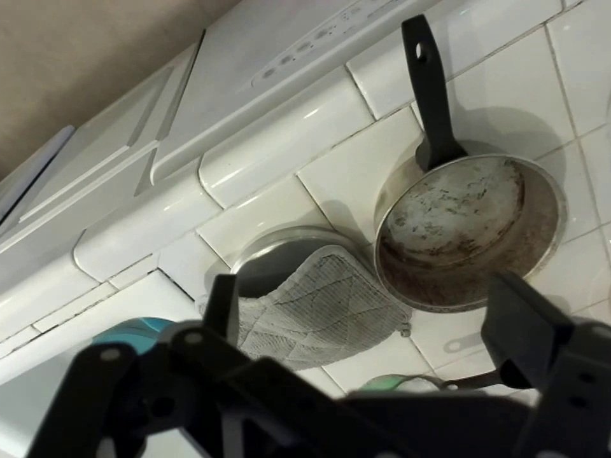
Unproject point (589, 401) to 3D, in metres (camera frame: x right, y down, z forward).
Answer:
(0.051, 0.031, 0.087)

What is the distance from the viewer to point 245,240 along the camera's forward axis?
1.464 feet

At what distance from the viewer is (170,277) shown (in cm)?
46.3

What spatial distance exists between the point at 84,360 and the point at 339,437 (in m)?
0.06

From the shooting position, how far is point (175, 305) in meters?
0.48

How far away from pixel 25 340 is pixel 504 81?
1.745 ft

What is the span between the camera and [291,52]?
49.5 cm

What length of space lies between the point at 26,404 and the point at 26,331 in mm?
245

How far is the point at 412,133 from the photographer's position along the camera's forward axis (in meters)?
0.40

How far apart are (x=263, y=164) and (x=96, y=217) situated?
210mm

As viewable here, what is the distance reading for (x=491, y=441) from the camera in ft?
0.28

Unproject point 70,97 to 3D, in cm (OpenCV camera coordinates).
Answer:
(-64.3, -36.1, 124.4)

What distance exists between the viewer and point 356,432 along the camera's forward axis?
0.07 meters

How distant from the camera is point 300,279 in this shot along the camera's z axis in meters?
0.38

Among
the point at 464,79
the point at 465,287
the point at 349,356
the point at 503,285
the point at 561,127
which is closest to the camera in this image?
the point at 503,285

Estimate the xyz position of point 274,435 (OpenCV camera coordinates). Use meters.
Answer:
(-0.006, 0.037, 0.082)

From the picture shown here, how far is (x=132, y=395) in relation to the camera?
0.10m

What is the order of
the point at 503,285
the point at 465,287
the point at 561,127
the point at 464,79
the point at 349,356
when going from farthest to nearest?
1. the point at 349,356
2. the point at 465,287
3. the point at 561,127
4. the point at 464,79
5. the point at 503,285

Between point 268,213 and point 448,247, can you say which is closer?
point 268,213

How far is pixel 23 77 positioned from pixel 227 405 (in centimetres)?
140.3

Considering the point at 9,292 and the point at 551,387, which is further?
the point at 9,292

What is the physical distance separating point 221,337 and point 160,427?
1.03 inches

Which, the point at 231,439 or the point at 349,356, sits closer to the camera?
the point at 231,439
